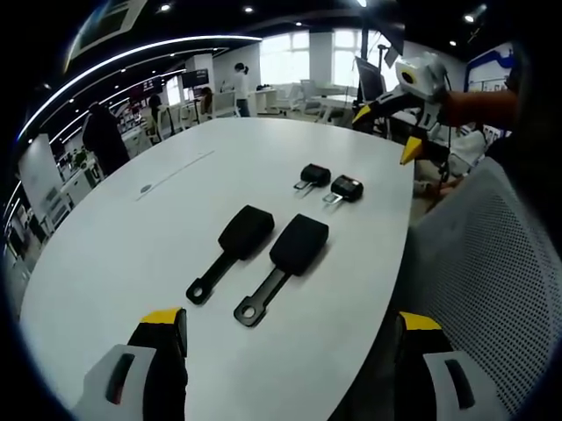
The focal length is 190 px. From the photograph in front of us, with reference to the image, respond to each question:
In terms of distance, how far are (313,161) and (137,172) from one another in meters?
0.59

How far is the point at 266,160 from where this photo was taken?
434mm

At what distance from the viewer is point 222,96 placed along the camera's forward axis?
2766mm

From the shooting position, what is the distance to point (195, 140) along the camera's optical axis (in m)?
0.61

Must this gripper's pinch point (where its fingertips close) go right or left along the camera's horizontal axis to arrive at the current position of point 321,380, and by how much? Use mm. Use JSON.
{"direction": "right", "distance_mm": 29}

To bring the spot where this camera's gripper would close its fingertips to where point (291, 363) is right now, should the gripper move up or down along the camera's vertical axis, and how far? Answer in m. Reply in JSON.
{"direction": "down", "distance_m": 0.082}

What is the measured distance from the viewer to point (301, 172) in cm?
36.0

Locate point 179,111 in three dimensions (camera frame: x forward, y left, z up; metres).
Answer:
(2.313, 1.833, 1.866)

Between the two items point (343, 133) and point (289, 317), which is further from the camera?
point (343, 133)

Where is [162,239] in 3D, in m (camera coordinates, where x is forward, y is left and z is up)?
(0.263, 0.216, -0.028)

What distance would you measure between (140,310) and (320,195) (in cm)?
35.1

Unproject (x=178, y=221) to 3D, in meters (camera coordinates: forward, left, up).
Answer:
(0.293, 0.198, 0.003)

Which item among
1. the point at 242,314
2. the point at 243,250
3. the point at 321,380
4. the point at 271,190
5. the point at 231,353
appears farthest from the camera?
the point at 271,190

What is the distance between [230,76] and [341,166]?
424.4 centimetres

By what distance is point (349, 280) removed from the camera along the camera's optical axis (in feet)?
0.70

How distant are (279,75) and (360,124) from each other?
4592mm

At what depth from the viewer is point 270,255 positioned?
0.734 ft

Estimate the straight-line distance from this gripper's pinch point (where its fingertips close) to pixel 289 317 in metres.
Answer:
0.08

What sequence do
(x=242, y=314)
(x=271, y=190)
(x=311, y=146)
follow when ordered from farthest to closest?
(x=311, y=146) → (x=271, y=190) → (x=242, y=314)

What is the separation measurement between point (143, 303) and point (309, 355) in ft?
0.74

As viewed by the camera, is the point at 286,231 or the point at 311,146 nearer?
the point at 286,231

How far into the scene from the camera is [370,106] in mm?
255

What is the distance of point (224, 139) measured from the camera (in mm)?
579

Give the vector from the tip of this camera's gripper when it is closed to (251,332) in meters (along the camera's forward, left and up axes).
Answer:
(0.056, 0.044, -0.059)

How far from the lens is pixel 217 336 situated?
0.17 meters

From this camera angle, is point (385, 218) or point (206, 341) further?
point (385, 218)

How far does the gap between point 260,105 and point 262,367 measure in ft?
14.37
